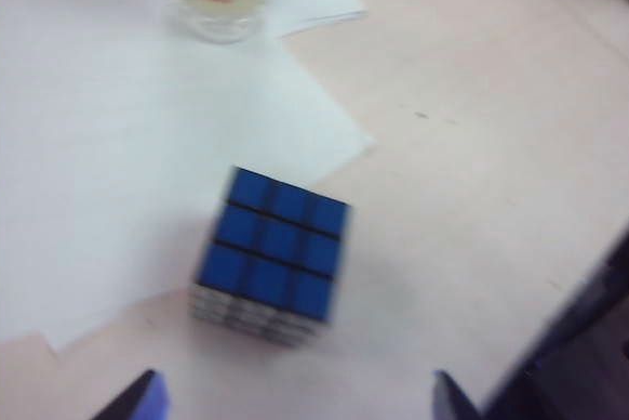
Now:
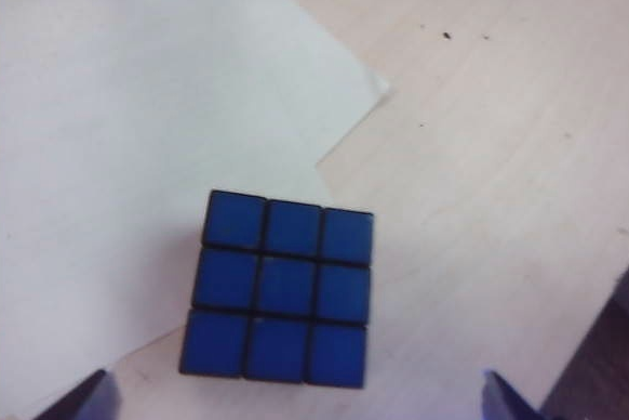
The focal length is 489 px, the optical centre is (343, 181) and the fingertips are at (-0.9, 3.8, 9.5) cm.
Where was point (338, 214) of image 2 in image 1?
[324, 201]
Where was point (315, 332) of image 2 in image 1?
[295, 276]
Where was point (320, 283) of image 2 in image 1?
[303, 243]
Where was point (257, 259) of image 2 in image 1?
[263, 219]
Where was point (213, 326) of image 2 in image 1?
[225, 256]
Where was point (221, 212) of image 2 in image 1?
[244, 183]
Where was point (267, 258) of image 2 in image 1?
[269, 219]
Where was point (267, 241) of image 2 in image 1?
[272, 208]
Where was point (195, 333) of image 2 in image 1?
[211, 258]
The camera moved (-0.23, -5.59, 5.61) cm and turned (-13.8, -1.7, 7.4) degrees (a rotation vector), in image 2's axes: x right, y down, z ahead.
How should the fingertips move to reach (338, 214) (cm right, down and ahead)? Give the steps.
Match in image 1: (324, 201)
Lens distortion: small
Corrected for the turn = (324, 201) rotated by (13.8, 1.7, -7.4) degrees = (333, 84)
Disparity in y = 84 − 214 = -130 px
Pixels from centre = 84 − 181 = -97 px
Depth = (focal length × move down − pixels from centre × move ahead) ÷ disparity = (489 × (-5.59) − (-97) × 5.61) ÷ (-130) = (-2733.51 − (-544.17)) ÷ (-130) = -2189.34 ÷ (-130) = 16.8 cm
Right of the camera = (x − centre x) × depth ÷ focal length = (338 − 343) × 16.8 ÷ 489 = -0.2 cm
Down from the camera = (y − centre y) × depth ÷ focal length = (214 − 181) × 16.8 ÷ 489 = 1.1 cm
Offset = (right, down, depth) − fingertips = (-0.2, 1.1, 16.8) − (-0.9, 3.8, 9.5) = (0.7, -2.7, 7.3) cm
Between the fingers? no
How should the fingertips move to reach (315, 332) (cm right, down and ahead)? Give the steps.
Match in image 1: (295, 276)
Lens distortion: small
Corrected for the turn = (295, 276) rotated by (13.8, 1.7, -7.4) degrees = (315, 162)
Disparity in y = 162 − 332 = -170 px
Pixels from centre = 162 − 181 = -19 px
Depth = (focal length × move down − pixels from centre × move ahead) ÷ disparity = (489 × (-5.59) − (-19) × 5.61) ÷ (-170) = (-2733.51 − (-106.59)) ÷ (-170) = -2626.92 ÷ (-170) = 15.5 cm
Right of the camera = (x − centre x) × depth ÷ focal length = (315 − 343) × 15.5 ÷ 489 = -0.9 cm
Down from the camera = (y − centre y) × depth ÷ focal length = (332 − 181) × 15.5 ÷ 489 = 4.8 cm
Offset = (right, down, depth) − fingertips = (-0.9, 4.8, 15.5) − (-0.9, 3.8, 9.5) = (0.0, 1.0, 6.0) cm
Between the fingers? no
